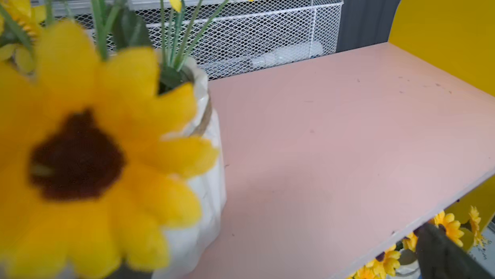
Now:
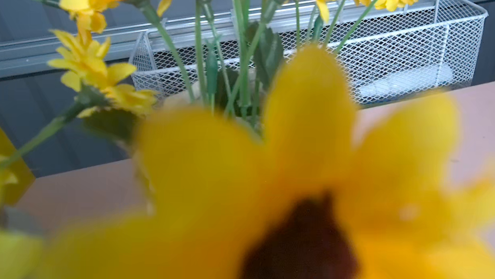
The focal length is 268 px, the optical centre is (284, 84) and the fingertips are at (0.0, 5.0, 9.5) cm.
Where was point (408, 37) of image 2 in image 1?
[286, 17]
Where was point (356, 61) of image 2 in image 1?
[247, 36]
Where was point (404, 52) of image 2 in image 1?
[283, 29]
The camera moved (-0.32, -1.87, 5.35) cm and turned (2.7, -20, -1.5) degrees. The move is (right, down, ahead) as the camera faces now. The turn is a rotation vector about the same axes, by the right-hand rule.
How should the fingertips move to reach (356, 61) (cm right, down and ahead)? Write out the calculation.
In image 1: (247, 36)
Lens distortion: small
Without the rotation = (247, 36) rotated by (-2.7, 20, 1.5) degrees = (343, 49)
Parallax in x = 343 - 356 = -13 px
Pixels from centre = 343 - 284 = 59 px
Depth = (focal length * move right - pixels from centre * move ahead) / parallax = (268 * (-0.32) - 59 * 5.35) / (-13) = (-85.76 - 315.65) / (-13) = -401.41 / (-13) = 30.9 cm
Right of the camera: about 8.2 cm
Down from the camera: about -2.4 cm
From the fingertips = (right, down, depth) - fingertips = (8.2, -2.4, 30.9) - (0.0, 5.0, 9.5) = (8.2, -7.4, 21.4) cm
Between the fingers? no
